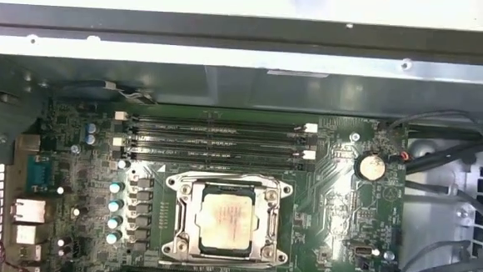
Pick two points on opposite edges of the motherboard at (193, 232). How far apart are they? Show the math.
Physical span ~ 29.1 cm
Opposite edges: (48, 228), (401, 238)
Span in the image = sqrt((401 - 48)**2 + (238 - 228)**2) = 353 px
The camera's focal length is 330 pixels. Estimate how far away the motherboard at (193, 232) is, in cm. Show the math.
Distance = focal length * physical span / span in the image = 330 * 29.1 / 353 = 27.2 cm
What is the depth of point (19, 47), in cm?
12.4
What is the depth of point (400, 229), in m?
0.267
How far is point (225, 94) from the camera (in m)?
0.228
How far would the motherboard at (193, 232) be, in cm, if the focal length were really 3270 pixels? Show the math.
Distance = focal length * physical span / span in the image = 3270 * 29.1 / 353 = 269.6 cm
